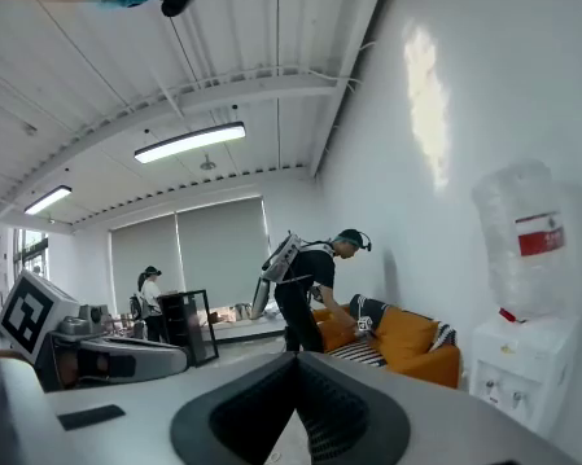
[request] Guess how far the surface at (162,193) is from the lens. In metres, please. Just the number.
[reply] 3.413
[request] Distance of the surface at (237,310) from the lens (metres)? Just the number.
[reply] 3.152
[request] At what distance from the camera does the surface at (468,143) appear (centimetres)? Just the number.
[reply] 67.8
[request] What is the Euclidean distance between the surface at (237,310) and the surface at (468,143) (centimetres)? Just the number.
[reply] 350.8
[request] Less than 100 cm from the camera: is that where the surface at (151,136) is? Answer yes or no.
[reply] No.
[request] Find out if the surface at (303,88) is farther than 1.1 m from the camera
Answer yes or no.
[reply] Yes.
